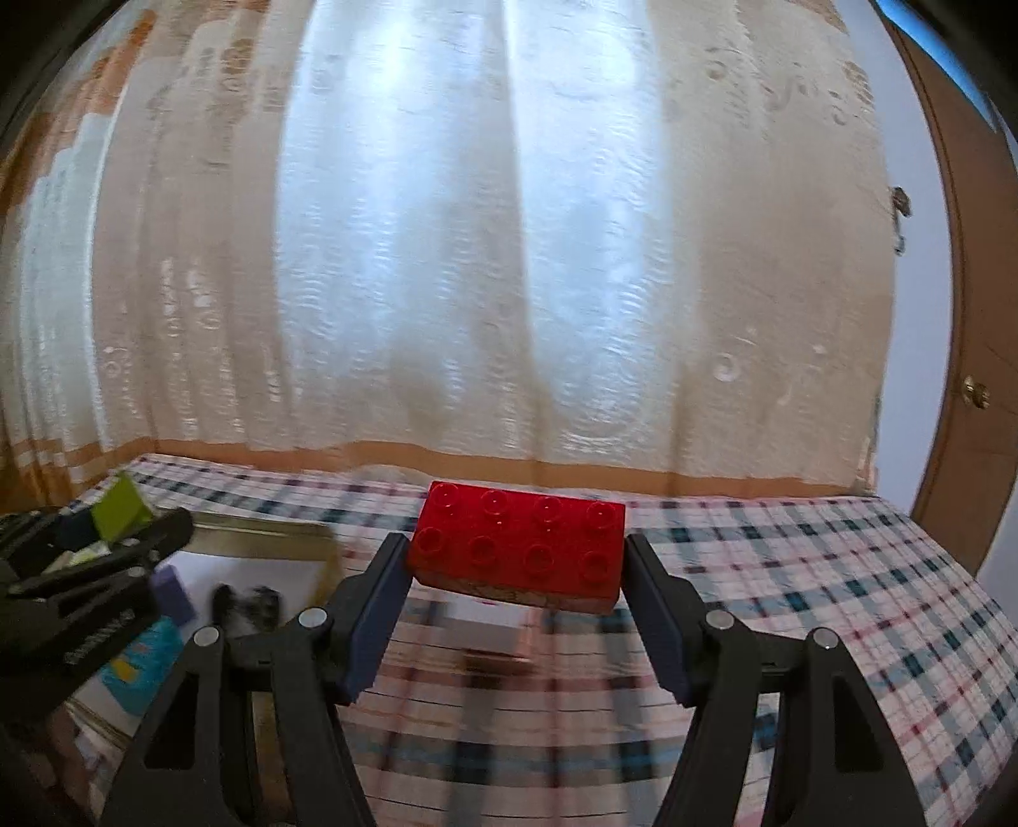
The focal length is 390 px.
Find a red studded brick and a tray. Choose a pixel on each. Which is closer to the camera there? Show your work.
Red studded brick: pixel (519, 548), depth ≈ 10.6 cm
Tray: pixel (268, 528), depth ≈ 24.7 cm
Compare the depths: 10.6 < 24.7
Closer: red studded brick
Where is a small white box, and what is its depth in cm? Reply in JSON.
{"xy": [484, 627], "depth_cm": 19.1}
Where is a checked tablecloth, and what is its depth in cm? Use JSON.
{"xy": [828, 573], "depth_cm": 26.8}
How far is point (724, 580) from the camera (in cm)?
28.0
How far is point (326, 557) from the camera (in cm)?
21.7
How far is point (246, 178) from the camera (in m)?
0.282
